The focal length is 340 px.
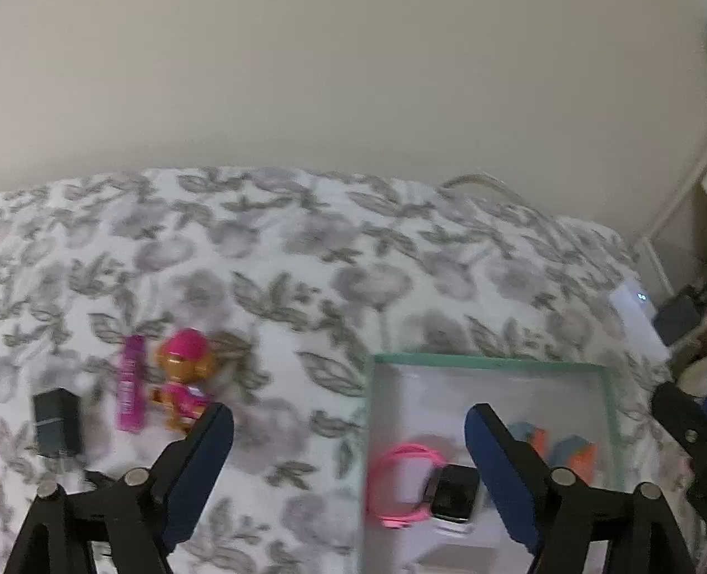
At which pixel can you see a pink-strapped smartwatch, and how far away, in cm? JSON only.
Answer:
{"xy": [452, 497], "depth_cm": 17.2}

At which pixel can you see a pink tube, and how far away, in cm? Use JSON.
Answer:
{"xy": [132, 383], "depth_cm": 21.9}

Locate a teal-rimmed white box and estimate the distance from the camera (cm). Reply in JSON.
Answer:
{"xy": [482, 362], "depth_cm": 24.6}

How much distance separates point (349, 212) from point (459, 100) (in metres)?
0.189

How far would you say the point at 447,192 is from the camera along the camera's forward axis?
0.399m

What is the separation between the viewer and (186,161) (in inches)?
15.98

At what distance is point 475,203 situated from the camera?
395 millimetres

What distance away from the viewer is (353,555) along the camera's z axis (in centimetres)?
17.9

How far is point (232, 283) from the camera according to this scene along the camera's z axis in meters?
0.293

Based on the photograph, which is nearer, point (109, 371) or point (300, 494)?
point (300, 494)

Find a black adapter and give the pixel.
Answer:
(57, 424)

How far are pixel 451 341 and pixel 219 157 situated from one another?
36.1cm

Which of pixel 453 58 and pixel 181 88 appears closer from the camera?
pixel 453 58

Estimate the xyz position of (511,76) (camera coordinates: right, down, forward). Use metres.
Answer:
(0.179, -0.245, 0.307)

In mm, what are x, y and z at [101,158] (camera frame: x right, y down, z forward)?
(-372, -203, 382)

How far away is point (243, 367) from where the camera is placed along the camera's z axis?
0.250 m

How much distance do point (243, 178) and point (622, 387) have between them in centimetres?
49.3

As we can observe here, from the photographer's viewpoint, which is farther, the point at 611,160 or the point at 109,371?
the point at 611,160

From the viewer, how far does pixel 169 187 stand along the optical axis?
361 millimetres

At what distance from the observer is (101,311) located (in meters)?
0.261

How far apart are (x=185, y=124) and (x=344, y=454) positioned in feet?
1.364
